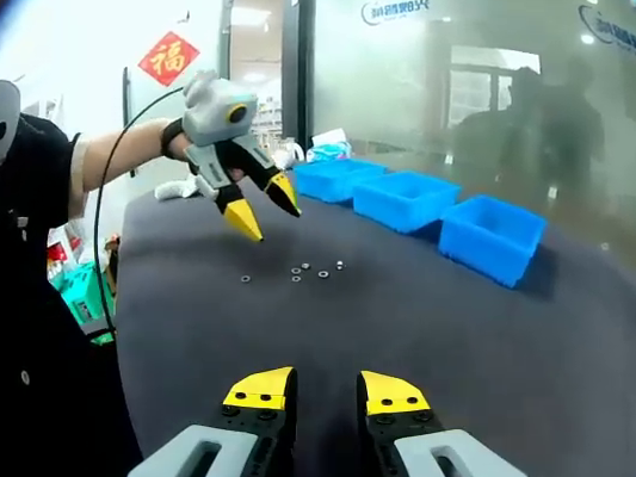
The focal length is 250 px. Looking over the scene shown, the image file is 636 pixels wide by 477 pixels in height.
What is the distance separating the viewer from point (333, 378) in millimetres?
143

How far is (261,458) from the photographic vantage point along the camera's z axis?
0.04 metres

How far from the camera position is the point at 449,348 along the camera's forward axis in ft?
0.51

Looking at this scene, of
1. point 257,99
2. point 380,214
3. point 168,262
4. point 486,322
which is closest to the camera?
point 486,322

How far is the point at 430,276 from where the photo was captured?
0.24 m

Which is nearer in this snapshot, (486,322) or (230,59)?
(486,322)

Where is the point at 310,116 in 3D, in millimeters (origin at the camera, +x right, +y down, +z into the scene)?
(-31, -484, 914)

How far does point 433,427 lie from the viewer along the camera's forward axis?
5.6 centimetres

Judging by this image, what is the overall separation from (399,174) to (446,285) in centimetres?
27.3

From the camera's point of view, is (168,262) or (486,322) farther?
(168,262)

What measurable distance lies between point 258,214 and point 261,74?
5.510 feet

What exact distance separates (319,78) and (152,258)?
2.780 ft

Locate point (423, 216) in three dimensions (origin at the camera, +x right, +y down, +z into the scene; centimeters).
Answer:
(14.8, -3.2, 33.4)

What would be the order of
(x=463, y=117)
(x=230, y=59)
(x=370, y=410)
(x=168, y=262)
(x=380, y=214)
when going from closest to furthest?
(x=370, y=410)
(x=168, y=262)
(x=380, y=214)
(x=463, y=117)
(x=230, y=59)

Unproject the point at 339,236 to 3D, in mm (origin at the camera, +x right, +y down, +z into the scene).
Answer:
(28, -2, 325)

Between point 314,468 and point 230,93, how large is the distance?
300 millimetres

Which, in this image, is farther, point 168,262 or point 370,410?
point 168,262

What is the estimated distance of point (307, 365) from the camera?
0.503 feet

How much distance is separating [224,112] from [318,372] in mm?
244

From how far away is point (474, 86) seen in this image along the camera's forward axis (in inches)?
16.79

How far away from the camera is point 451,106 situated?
49.6 centimetres

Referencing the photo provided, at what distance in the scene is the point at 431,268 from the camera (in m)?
0.25

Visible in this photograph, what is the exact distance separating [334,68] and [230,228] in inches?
28.18
